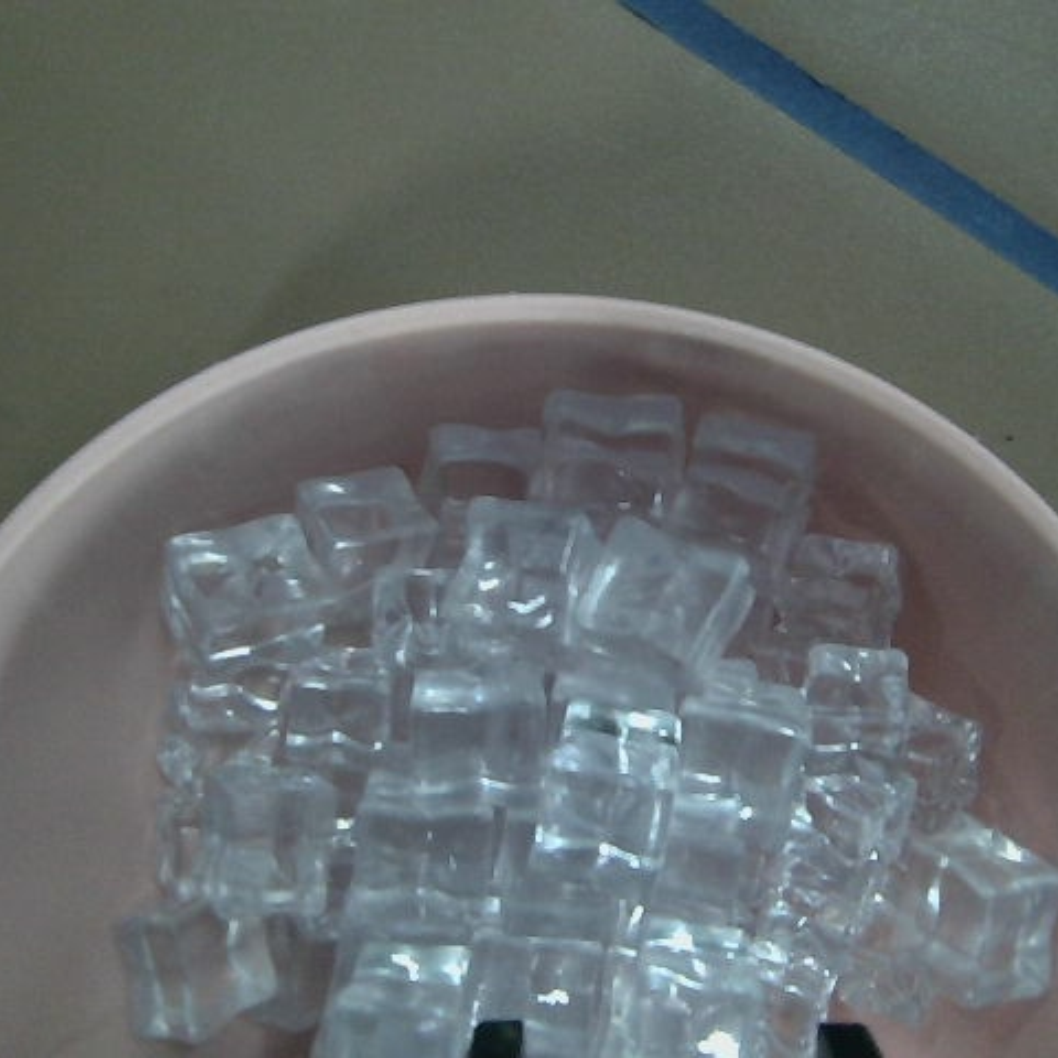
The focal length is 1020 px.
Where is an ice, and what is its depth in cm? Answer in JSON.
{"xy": [199, 968], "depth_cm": 20.0}
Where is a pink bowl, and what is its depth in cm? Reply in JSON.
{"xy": [14, 750], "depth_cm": 17.0}
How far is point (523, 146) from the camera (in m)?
0.23
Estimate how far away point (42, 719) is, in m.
0.17
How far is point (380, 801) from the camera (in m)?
0.19
